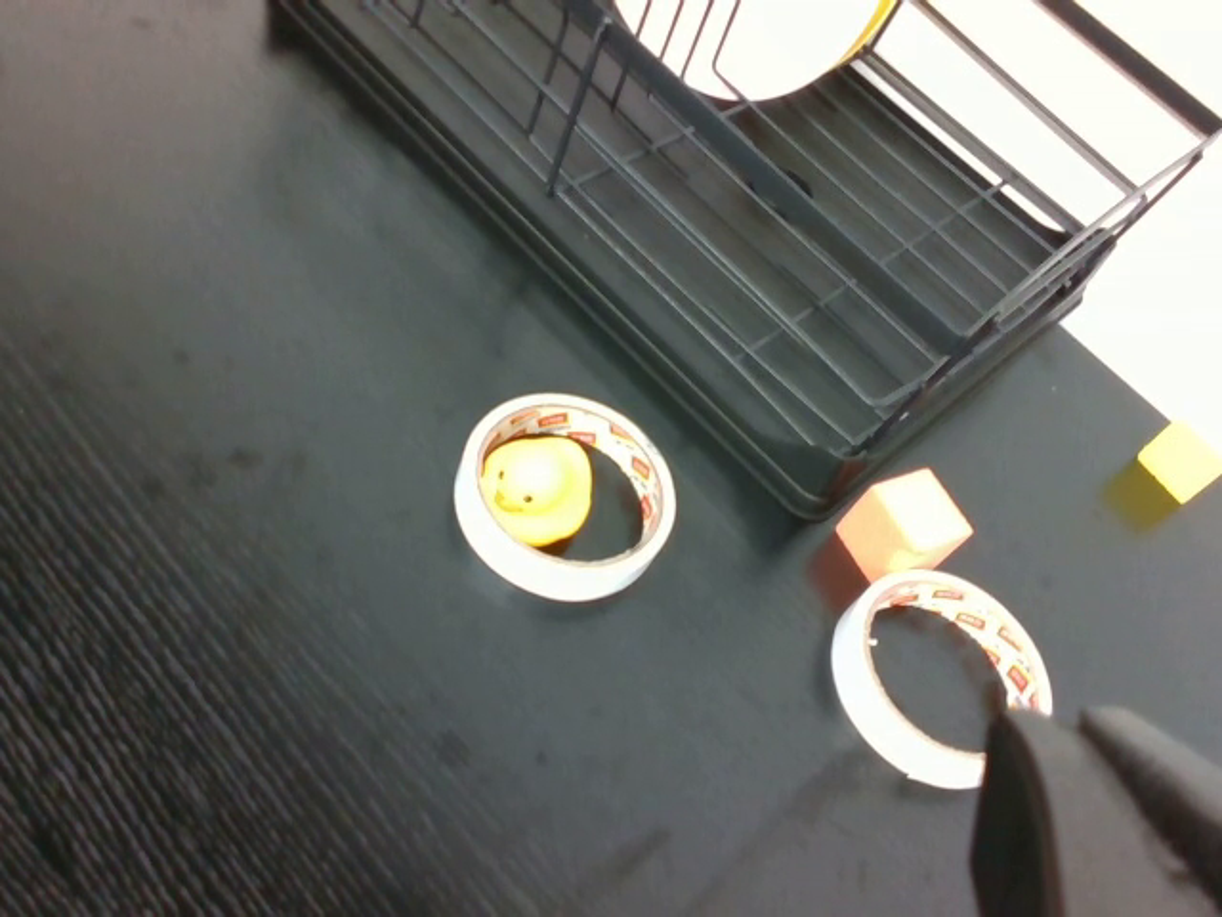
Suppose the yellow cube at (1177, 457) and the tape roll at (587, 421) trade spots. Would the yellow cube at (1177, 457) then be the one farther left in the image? Yes.
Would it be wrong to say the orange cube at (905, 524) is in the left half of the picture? Yes.
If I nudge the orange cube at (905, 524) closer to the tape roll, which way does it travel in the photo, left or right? Left.
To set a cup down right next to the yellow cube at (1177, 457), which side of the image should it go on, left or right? Right.
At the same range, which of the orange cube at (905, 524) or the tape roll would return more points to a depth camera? The tape roll.
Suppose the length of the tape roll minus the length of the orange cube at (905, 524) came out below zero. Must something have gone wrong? Yes.
